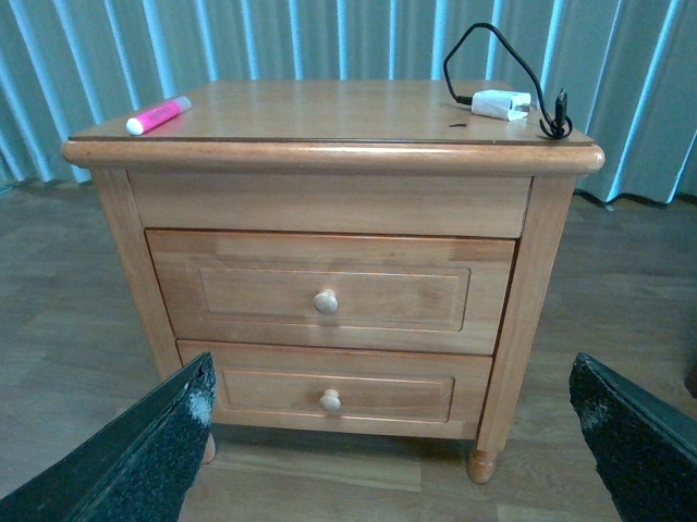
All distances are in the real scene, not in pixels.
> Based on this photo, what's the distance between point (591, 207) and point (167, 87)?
1.46 meters
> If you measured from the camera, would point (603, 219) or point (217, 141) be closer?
point (217, 141)
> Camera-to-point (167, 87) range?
1.38 meters
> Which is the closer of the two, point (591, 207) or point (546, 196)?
point (546, 196)
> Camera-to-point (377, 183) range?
0.39 meters
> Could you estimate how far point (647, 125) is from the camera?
1.33 meters
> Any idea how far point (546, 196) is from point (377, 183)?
0.15 meters
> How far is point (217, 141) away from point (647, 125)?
1.45 meters
